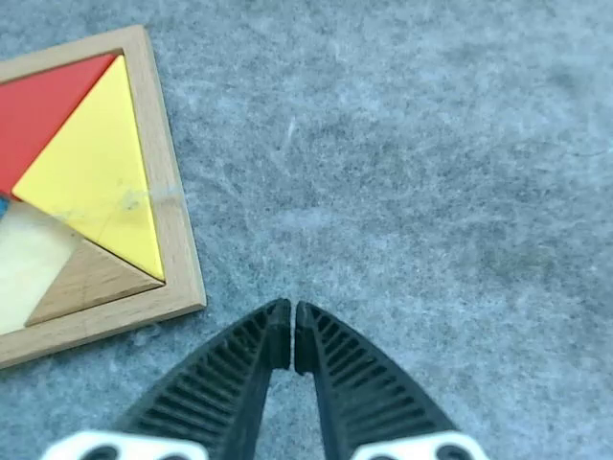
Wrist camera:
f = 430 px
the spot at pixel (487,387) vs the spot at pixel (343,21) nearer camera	the spot at pixel (487,387)
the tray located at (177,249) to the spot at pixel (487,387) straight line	11.1 centimeters
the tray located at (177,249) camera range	14.8 centimeters
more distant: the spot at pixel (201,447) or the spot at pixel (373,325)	the spot at pixel (373,325)
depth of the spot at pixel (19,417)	14.2 centimeters
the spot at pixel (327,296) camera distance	14.8 centimeters
